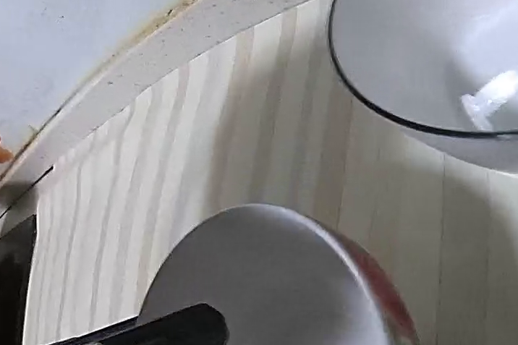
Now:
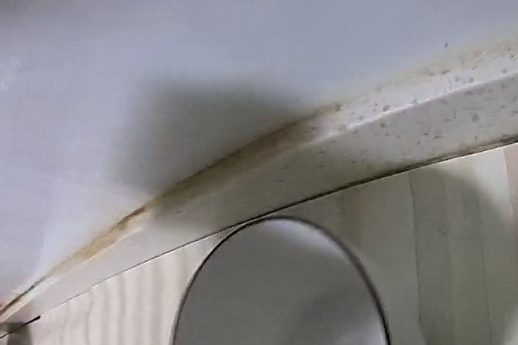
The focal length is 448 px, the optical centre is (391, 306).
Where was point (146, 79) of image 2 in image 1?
out of view
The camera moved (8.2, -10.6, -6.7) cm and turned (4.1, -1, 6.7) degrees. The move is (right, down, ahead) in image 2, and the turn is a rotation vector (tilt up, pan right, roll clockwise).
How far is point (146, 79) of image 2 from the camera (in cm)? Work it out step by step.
Same point in image 1: out of view, so can't triangulate
Depth by eye: about 13.4 cm
